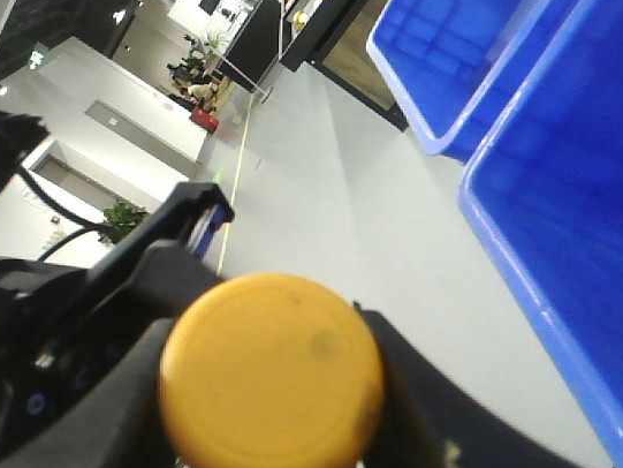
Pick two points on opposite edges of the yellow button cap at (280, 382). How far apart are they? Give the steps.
Real size ~ 3.6 cm
Edges: (159, 382), (384, 382)
Size in the image = 384 - 159 = 225 px
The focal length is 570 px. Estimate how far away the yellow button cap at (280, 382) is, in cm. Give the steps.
Distance = focal length * real size / size in the image = 570 * 3.6 / 225 = 9.1 cm
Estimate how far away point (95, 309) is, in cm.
17.2
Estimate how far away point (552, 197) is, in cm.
38.4
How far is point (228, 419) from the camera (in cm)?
8.6
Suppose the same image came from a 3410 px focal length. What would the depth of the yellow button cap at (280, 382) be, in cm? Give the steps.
Distance = focal length * real size / size in the image = 3410 * 3.6 / 225 = 54.6 cm
